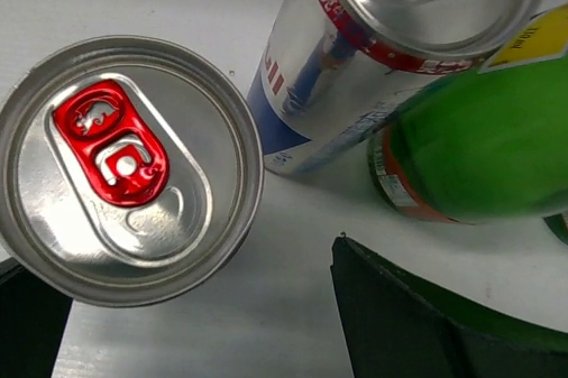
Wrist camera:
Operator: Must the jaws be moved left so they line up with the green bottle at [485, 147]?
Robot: No
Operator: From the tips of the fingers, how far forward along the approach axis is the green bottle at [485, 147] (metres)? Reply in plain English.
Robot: Along the gripper's pointing direction, the green bottle at [485, 147] lies ahead of the fingertips by 0.021m.
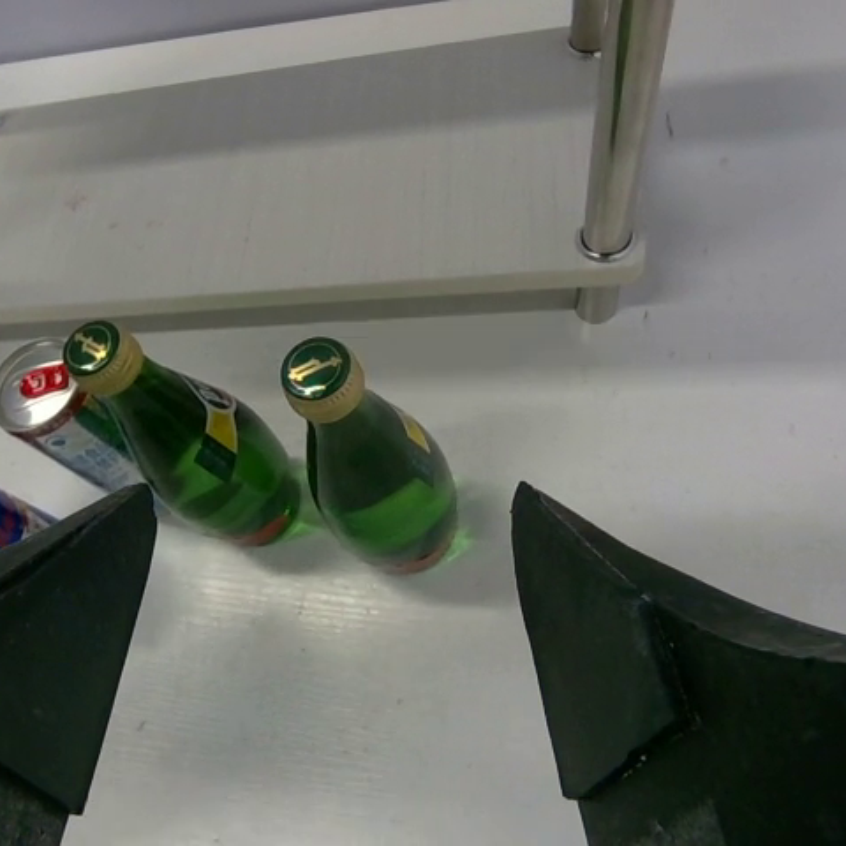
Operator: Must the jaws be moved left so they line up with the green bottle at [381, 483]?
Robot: No
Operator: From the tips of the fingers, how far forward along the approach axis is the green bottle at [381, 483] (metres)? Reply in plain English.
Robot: Along the gripper's pointing direction, the green bottle at [381, 483] lies ahead of the fingertips by 0.082m.
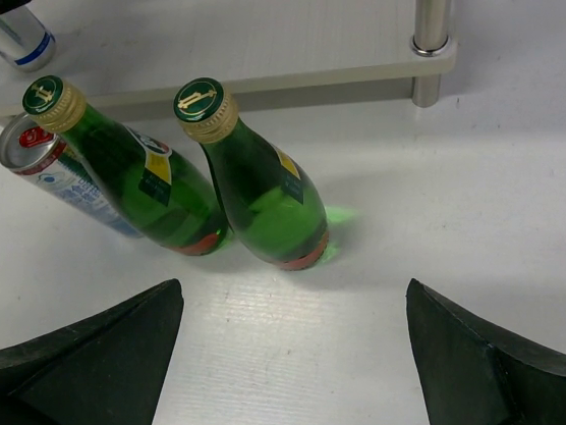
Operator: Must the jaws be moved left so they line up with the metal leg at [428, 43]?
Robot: No
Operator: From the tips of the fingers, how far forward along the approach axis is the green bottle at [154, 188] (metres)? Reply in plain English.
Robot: Along the gripper's pointing direction, the green bottle at [154, 188] lies ahead of the fingertips by 0.117m.
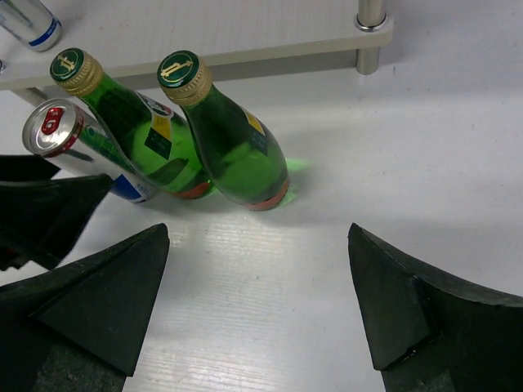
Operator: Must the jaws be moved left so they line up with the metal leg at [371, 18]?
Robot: No
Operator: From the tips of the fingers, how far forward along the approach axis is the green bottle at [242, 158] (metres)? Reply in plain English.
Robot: Along the gripper's pointing direction, the green bottle at [242, 158] lies ahead of the fingertips by 0.088m.
